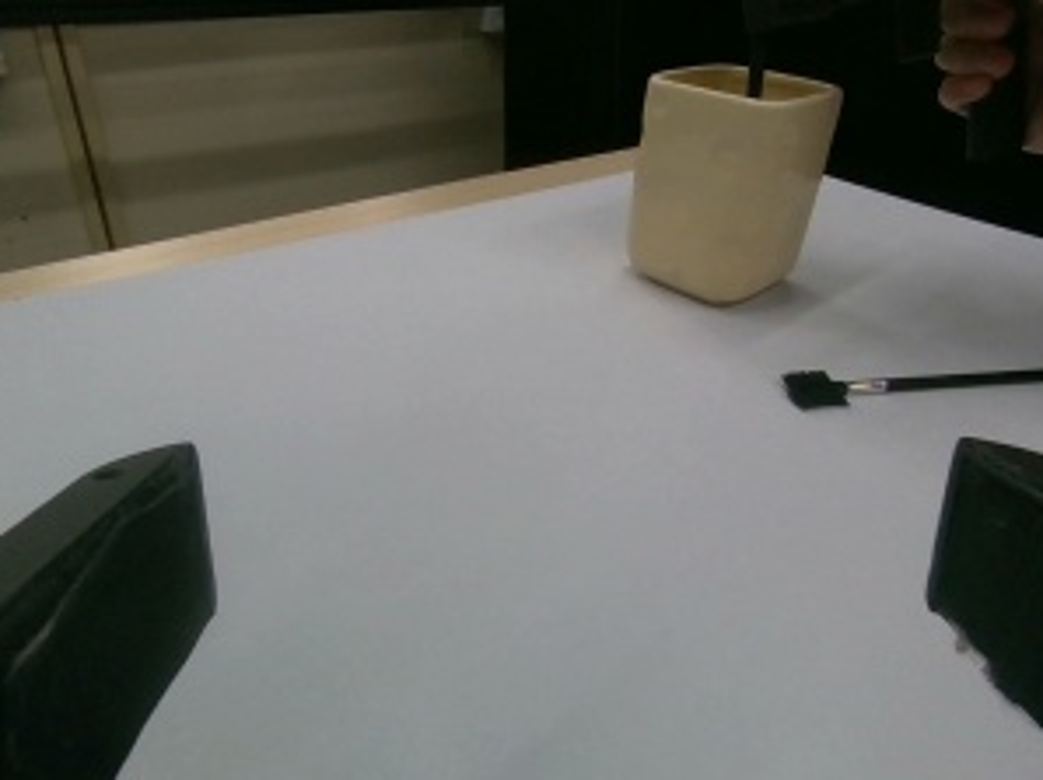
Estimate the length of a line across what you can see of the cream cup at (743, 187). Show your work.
Physical size: about 9.4 cm
Edges: (636, 169), (812, 199)
Size in pixels = sqrt((812 - 636)^2 + (199 - 169)^2) = 179 px
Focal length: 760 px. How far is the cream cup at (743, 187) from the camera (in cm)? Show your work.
Distance from the camera = focal length * physical size / size in pixels = 760 * 9.4 / 179 = 39.9 cm
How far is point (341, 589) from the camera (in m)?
0.243
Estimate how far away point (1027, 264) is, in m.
0.495
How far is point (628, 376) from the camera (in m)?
0.359
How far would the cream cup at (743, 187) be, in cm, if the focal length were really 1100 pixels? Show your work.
Distance from the camera = focal length * physical size / size in pixels = 1100 * 9.4 / 179 = 57.8 cm
